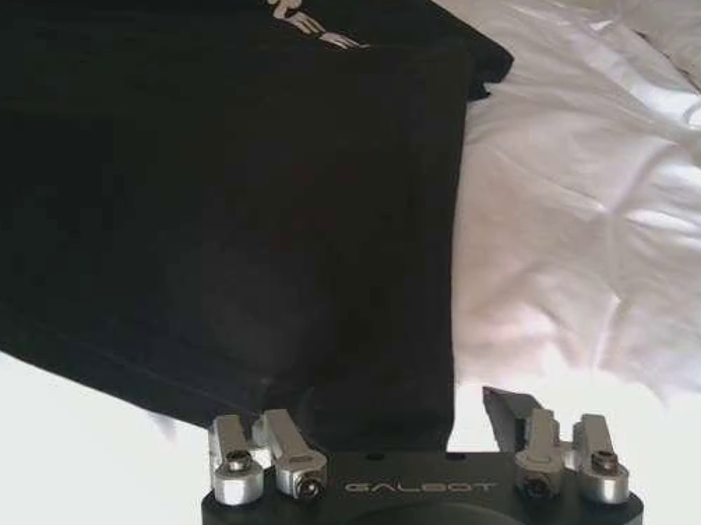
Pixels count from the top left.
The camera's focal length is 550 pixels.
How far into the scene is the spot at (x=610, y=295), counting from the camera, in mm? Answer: 324 mm
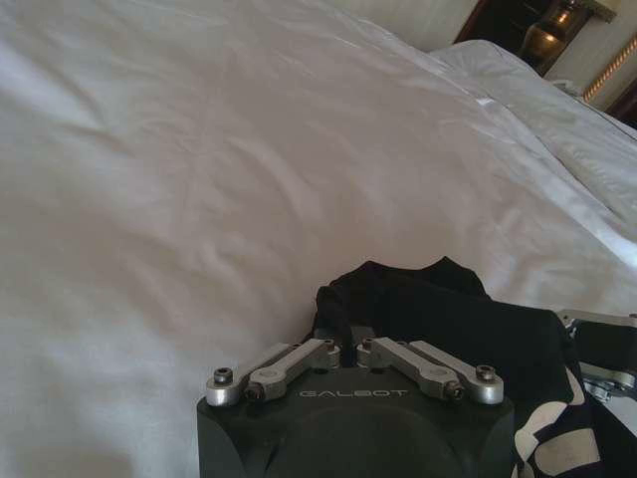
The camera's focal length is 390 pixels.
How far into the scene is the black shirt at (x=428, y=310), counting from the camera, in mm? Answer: 243 mm
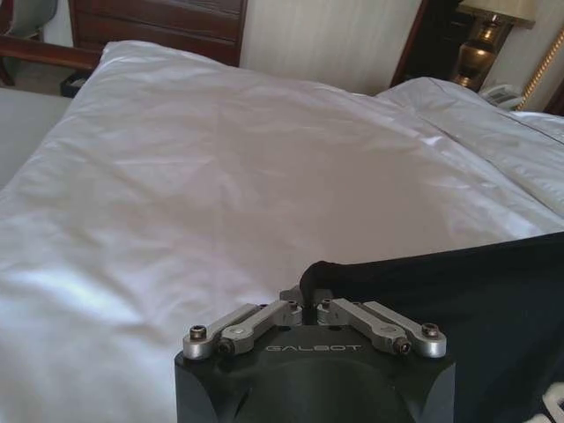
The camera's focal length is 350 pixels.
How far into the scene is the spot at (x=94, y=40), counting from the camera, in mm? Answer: 2395 mm
